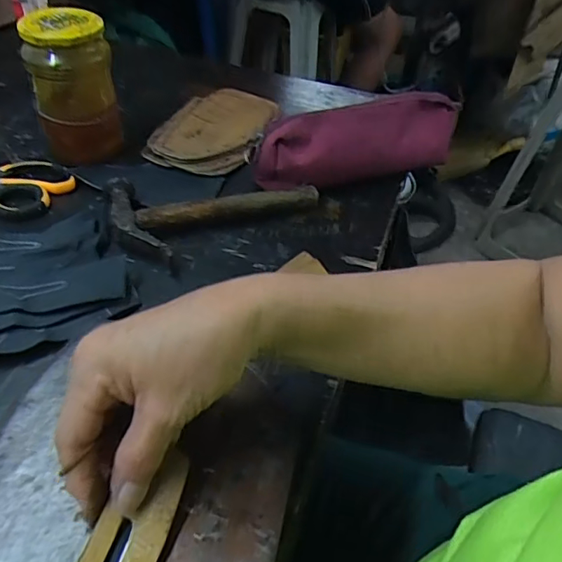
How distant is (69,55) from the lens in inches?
19.10

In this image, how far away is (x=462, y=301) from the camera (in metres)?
0.299

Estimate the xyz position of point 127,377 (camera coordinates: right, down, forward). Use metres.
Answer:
(-0.072, 0.045, 0.253)

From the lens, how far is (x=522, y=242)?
1691 millimetres

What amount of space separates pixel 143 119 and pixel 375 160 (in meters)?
0.339

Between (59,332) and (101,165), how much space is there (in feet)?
0.744

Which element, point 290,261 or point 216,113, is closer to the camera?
point 290,261

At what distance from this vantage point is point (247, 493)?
0.291 meters

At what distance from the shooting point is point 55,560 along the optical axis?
26.3 cm

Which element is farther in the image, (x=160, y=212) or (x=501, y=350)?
(x=160, y=212)

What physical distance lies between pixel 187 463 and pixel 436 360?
150 mm

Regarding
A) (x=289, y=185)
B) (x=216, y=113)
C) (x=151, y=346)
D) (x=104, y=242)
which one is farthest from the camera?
(x=216, y=113)

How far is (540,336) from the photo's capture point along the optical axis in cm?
31.9

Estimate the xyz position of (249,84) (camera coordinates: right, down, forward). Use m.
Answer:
(-0.044, -0.275, 0.753)

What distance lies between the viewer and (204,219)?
0.473m

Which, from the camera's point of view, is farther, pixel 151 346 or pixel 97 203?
pixel 97 203

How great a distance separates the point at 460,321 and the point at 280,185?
266mm

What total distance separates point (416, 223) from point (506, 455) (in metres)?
1.164

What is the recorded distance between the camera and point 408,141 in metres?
0.552

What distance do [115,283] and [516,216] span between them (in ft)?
5.039

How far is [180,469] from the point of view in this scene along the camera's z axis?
28.4 cm

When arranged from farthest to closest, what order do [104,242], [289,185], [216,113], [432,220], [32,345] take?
[432,220] → [216,113] → [289,185] → [104,242] → [32,345]

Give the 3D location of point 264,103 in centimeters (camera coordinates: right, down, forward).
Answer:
(-2.0, -21.2, 64.3)
